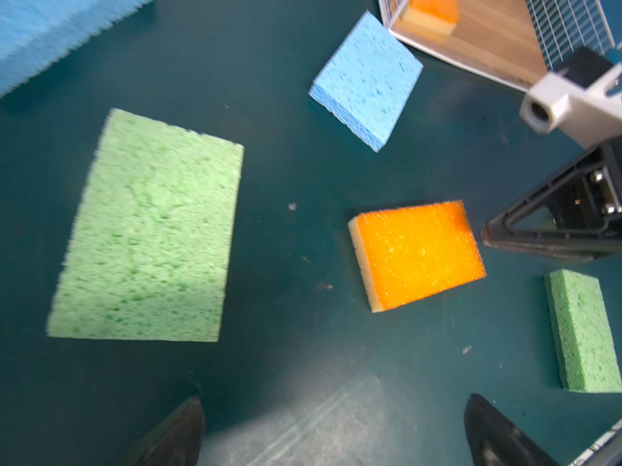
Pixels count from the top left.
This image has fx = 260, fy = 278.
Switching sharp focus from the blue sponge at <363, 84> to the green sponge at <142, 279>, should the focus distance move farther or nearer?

nearer

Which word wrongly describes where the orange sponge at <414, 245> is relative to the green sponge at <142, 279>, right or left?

left

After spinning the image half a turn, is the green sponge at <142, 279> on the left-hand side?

no

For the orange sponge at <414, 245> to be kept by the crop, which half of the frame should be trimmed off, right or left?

left

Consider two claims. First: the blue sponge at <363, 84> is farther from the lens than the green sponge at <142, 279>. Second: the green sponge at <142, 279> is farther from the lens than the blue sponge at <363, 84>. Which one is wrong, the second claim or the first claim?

the second claim

